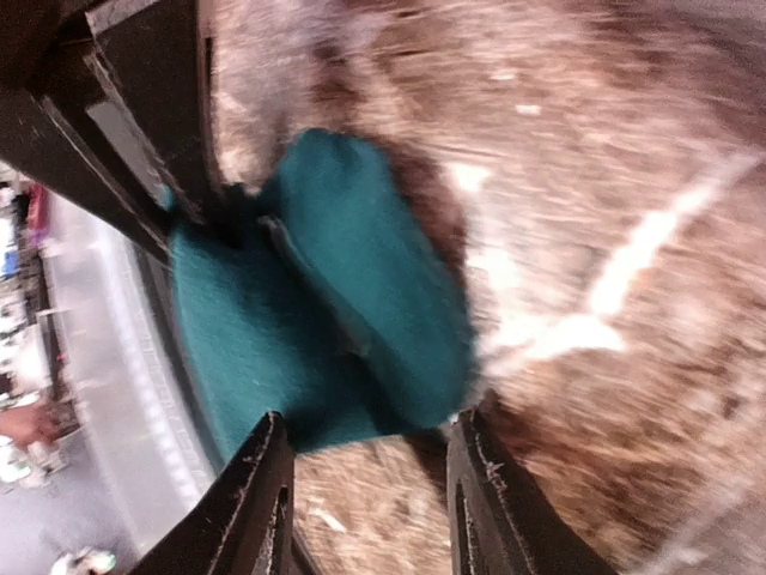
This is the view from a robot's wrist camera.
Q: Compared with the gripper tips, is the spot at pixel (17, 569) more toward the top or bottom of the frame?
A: bottom
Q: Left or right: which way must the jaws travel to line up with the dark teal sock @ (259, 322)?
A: left
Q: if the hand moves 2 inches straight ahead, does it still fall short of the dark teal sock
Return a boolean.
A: false
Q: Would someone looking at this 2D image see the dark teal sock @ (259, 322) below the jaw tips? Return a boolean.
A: false
